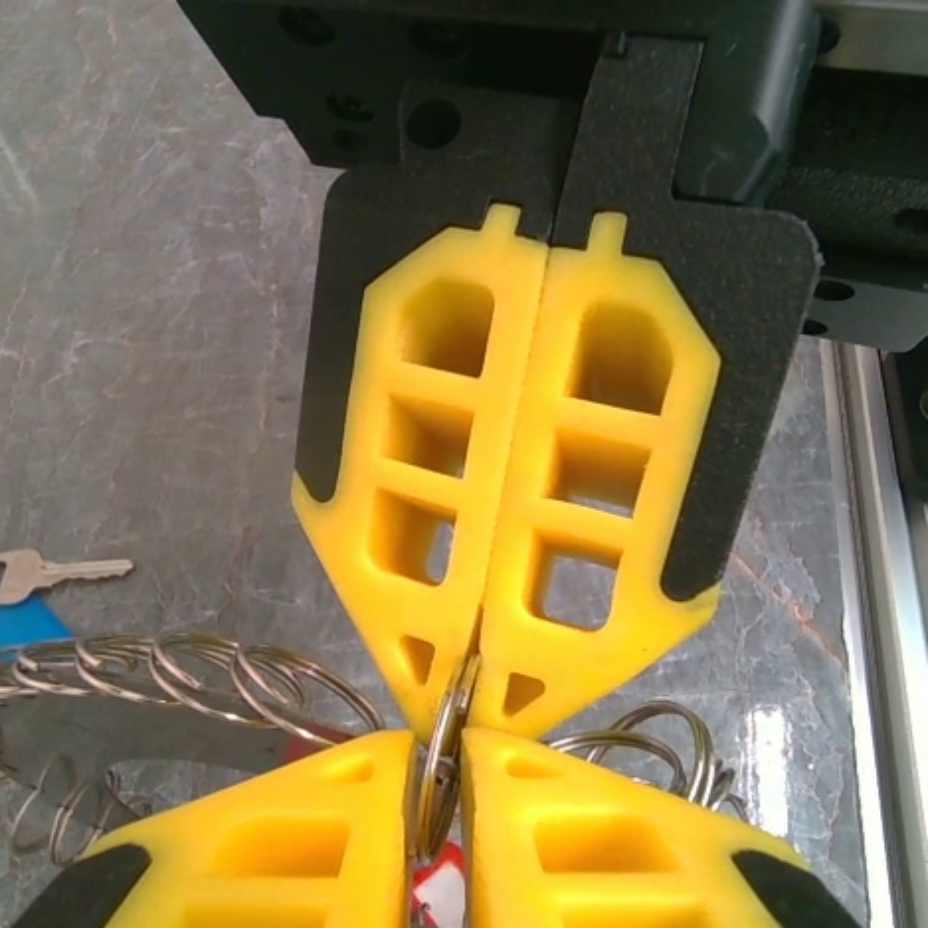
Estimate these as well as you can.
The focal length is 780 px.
Based on the photo, which is closer to the gripper's fingertips: the red tag @ (434, 909) or the silver key?
Answer:
The red tag
Keeping the red tag @ (434, 909) where it is, which way must the blue tag @ (4, 628) be moved to reach it, right or left?
Answer:
Right
Looking from the red tag @ (434, 909) in the image, is the blue tag @ (4, 628) up or down?
Answer:
Up
